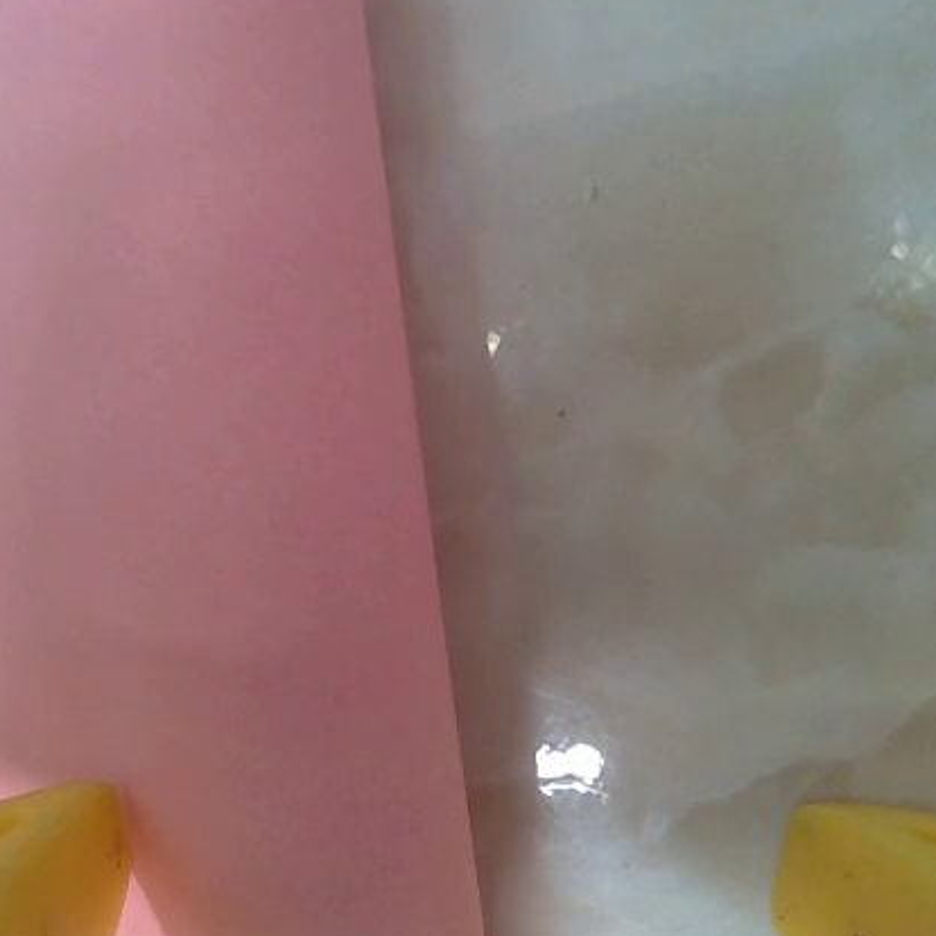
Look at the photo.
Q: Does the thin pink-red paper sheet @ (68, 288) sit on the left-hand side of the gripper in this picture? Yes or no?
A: yes
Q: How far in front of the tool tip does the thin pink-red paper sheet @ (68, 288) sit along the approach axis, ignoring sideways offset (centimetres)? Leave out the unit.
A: 1.4
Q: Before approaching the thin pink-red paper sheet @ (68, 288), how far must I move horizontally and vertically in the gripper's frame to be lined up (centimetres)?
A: 3.8 to the left, then 5.3 up
